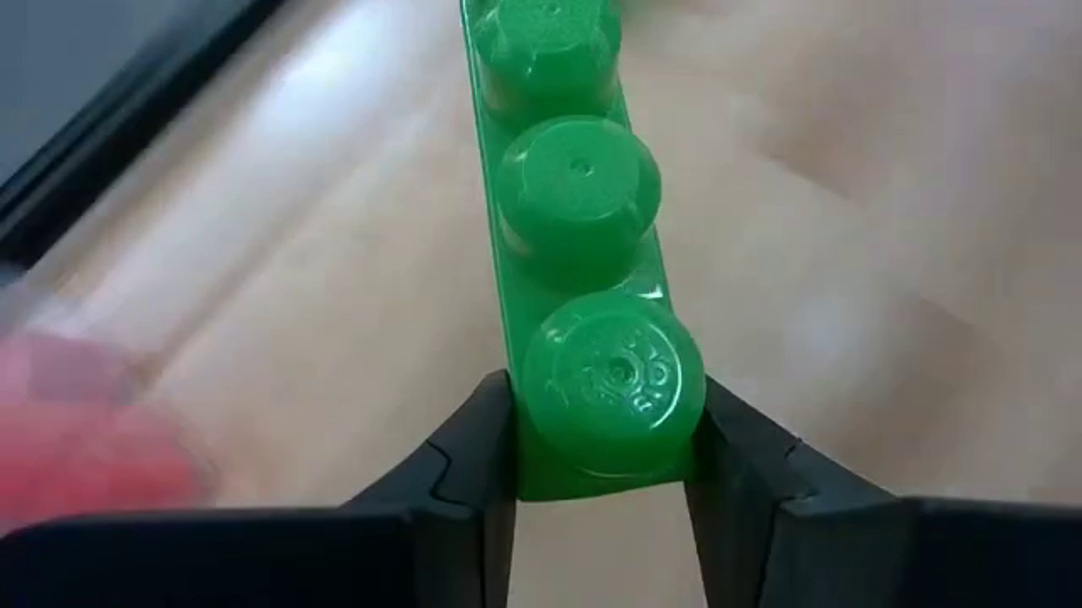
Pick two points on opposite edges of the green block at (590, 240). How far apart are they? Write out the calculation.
True size ~ 2.9 cm
Opposite edges: (494, 252), (655, 233)
Apparent size = sqrt((655 - 494)**2 + (252 - 233)**2) = 162 px
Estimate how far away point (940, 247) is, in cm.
20.3
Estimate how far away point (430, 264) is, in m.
0.23
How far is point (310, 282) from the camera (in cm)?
23.0
